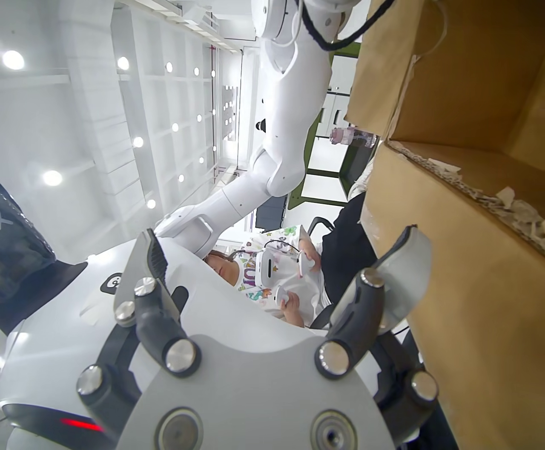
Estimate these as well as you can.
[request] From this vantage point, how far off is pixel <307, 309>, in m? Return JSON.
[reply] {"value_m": 0.860}
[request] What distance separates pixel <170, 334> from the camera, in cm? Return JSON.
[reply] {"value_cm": 6.4}
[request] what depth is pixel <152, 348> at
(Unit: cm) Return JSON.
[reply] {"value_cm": 6.2}
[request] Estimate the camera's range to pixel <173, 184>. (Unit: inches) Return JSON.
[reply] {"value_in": 222.0}
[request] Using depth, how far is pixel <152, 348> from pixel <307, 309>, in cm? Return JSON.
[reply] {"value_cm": 90.2}
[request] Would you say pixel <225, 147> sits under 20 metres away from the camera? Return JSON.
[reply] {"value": true}
